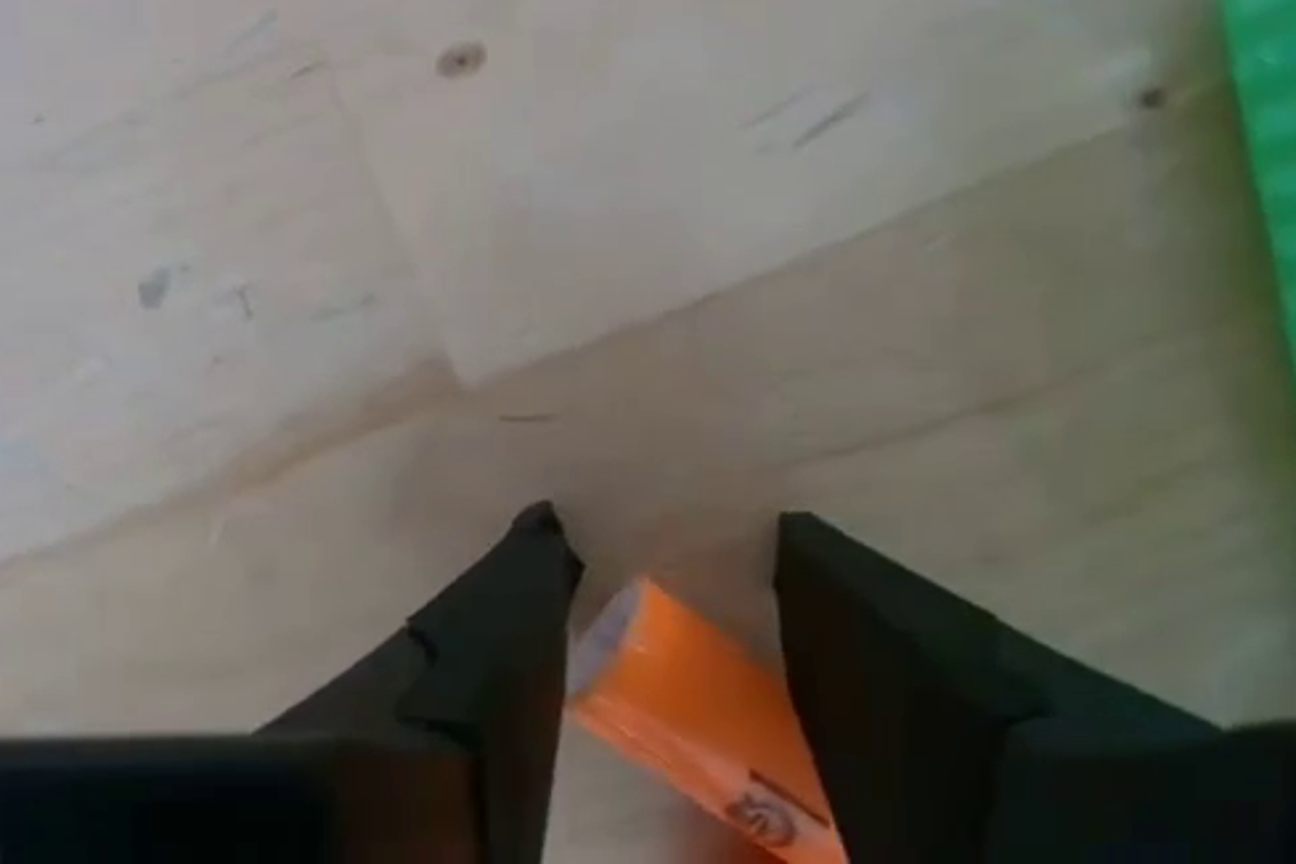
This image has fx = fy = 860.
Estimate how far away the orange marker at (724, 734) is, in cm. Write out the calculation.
True size ~ 1.8 cm
Edge pixels: (682, 794), (770, 671)
Size in pixels = sqrt((770 - 682)**2 + (794 - 671)**2) = 151 px
Depth = focal length * true size / size in pixels = 860 * 1.8 / 151 = 10.3 cm
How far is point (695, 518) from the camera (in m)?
0.101
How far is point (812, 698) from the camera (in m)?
0.093
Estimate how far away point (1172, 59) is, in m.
0.090
